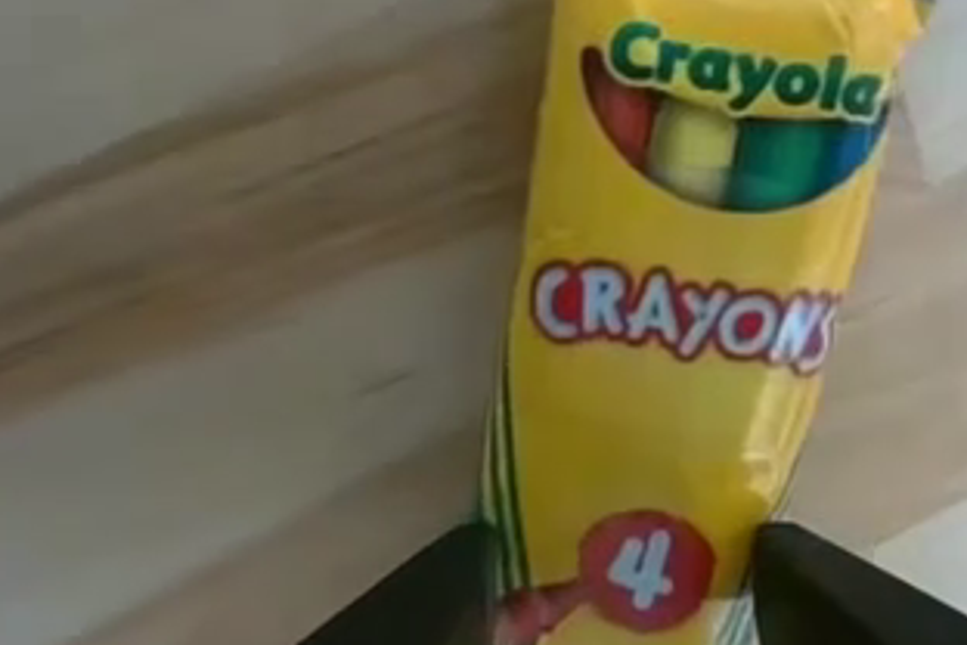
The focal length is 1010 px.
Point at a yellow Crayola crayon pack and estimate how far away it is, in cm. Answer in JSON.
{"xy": [723, 51], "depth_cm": 8.5}
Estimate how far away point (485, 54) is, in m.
0.10
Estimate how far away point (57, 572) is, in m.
0.11
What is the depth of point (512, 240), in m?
0.11
